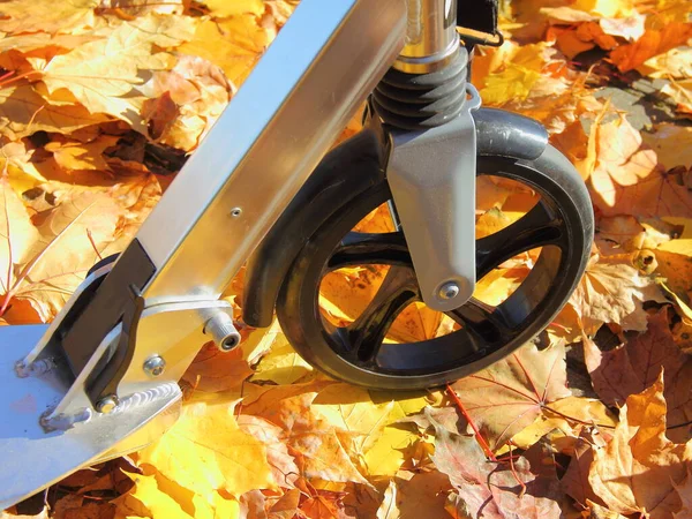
> How far apart are the yellow maple leaf @ column 118, row 65 and point column 65, row 218 in real space, point to point, in cm? Roughly is fine. Digits only.
17
> Please give distance of point column 34, row 283 from the black fender @ column 353, row 182. Answer in cm. Roughly is fine. Digits only.
26
> Along the camera's depth axis, how much farther is the black wheel @ column 399, row 292 than the suspension spring @ column 422, row 95, in cm? Roughly is fine. Digits only.
13
> Which of point column 480, row 21 and the yellow maple leaf @ column 118, row 65 is at the greater distance from the camera?
yellow maple leaf @ column 118, row 65
> depth of the black fender @ column 353, row 182
Answer in cm. Roughly is fine. Digits only.
73
> How far would I have to move to get from the black wheel @ column 399, row 292 to the rubber tire @ column 346, row 219 in a straight line, in cm? Roughly is fine. Digits only.
11
> What's the depth of the rubber tire in this frame, in cm? Roughly is fine. Digits only.
74
